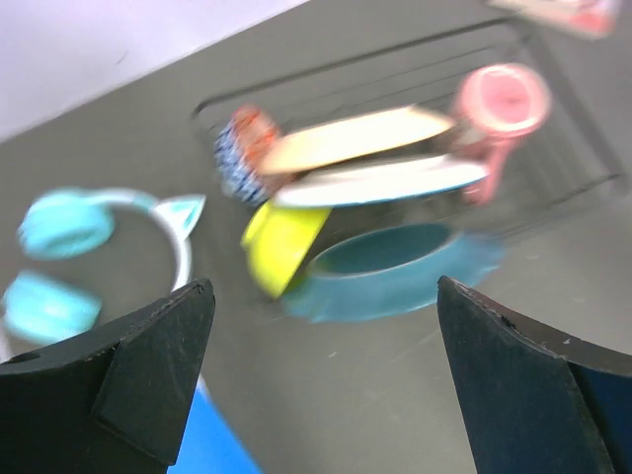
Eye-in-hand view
Input: From the jaws, how far left or right is the teal plate located at <395, 272>? No need to be exact. Reply in plain English.
Output: For the teal plate located at <395, 272>: 0.06 meters to the right.
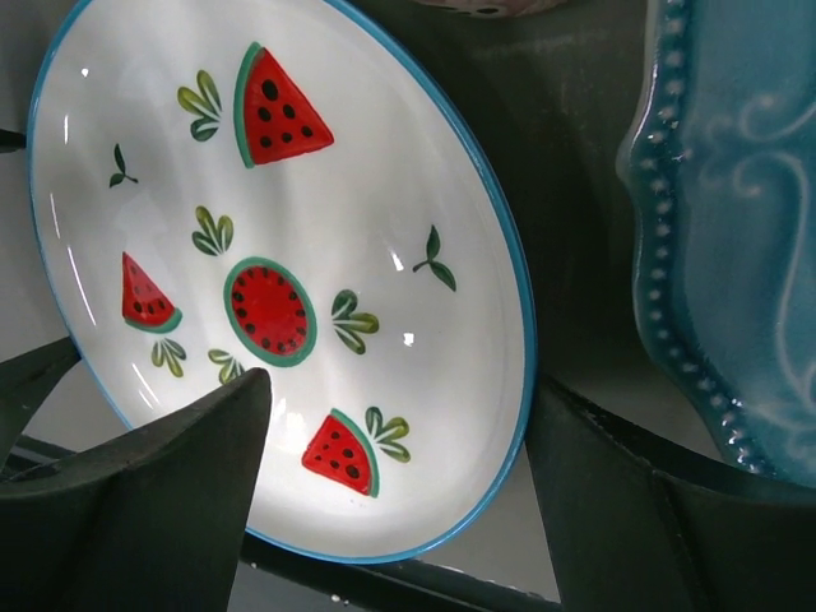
Input: From the jaws, how far left or right is the teal scalloped plate located at <740, 230>? No need to be exact. Reply in plain English.
Output: For the teal scalloped plate located at <740, 230>: 0.07 meters to the right.
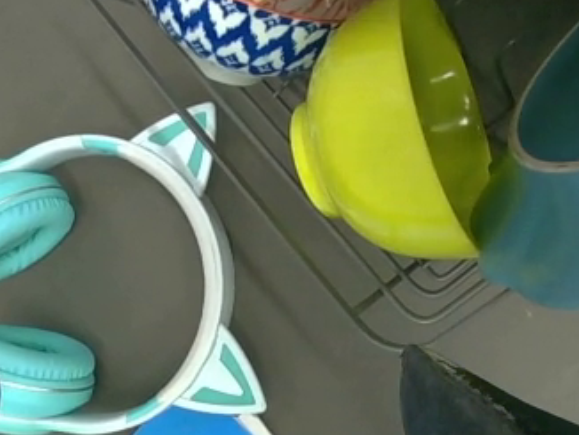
Input: From the jaws, how far left or right is the yellow-green bowl located at <395, 135>? No need to be exact. Reply in plain English.
Output: For the yellow-green bowl located at <395, 135>: 0.07 meters to the right.
